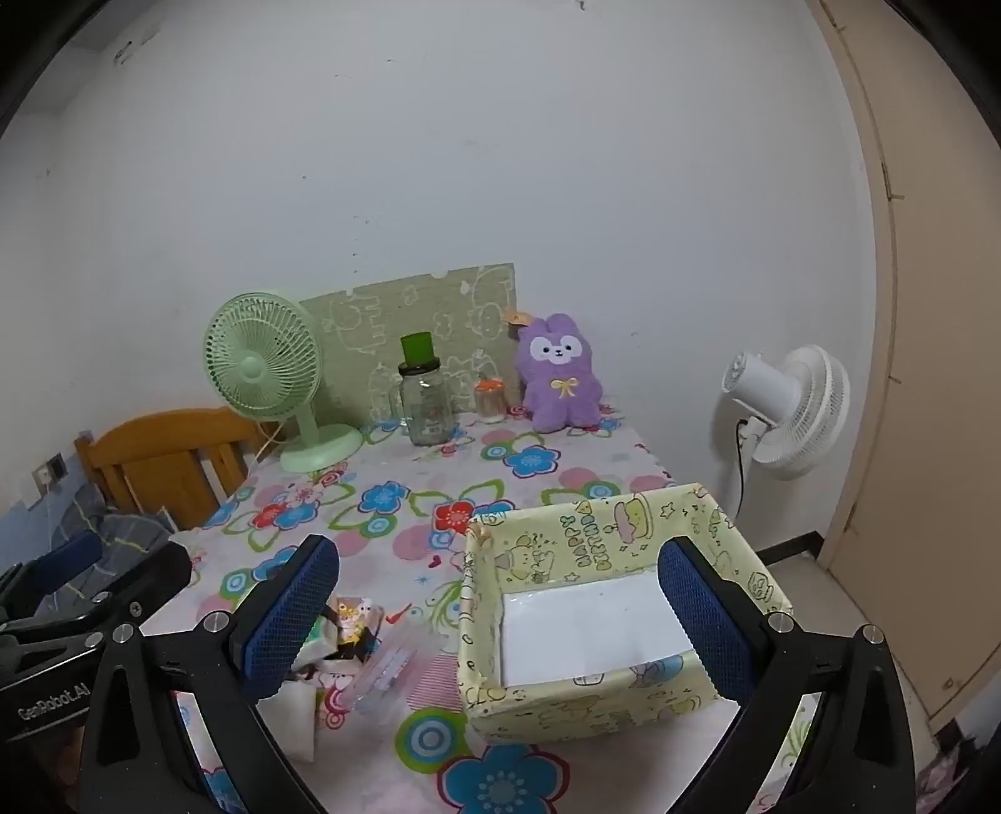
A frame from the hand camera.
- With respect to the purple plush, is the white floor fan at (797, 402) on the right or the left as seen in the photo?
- right
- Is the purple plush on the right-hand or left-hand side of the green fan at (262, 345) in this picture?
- right
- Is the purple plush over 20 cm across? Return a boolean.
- false
